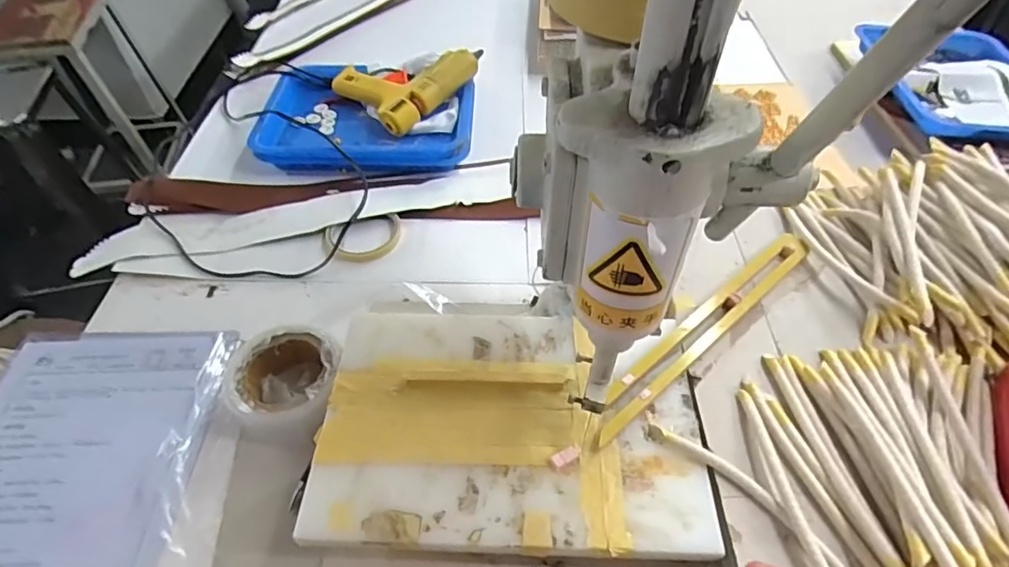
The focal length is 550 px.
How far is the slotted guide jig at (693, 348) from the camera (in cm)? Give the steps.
Edge pixels: (599, 425), (799, 239)
True span ≈ 24.6 cm
Span in the image = √((799 - 599)² + (425 - 239)²) = 273 px
Distance = focal length × true span / span in the image = 550 × 24.6 / 273 = 49.6 cm
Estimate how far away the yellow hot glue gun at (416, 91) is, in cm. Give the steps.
Edge pixels: (331, 89), (478, 66)
True span ≈ 21.6 cm
Span in the image = √((478 - 331)² + (89 - 66)²) = 149 px
Distance = focal length × true span / span in the image = 550 × 21.6 / 149 = 79.7 cm
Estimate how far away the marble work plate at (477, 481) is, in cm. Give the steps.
Edge pixels: (294, 527), (722, 543)
True span ≈ 34.6 cm
Span in the image = √((722 - 294)² + (543 - 527)²) = 428 px
Distance = focal length × true span / span in the image = 550 × 34.6 / 428 = 44.5 cm
